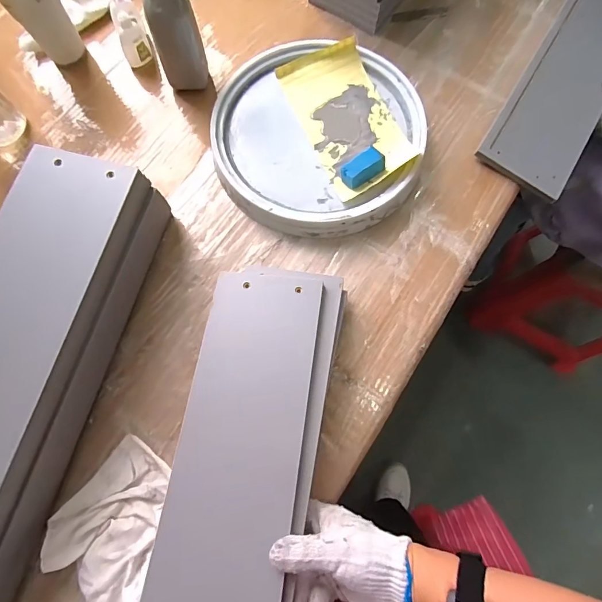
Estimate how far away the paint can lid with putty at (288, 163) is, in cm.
54.7
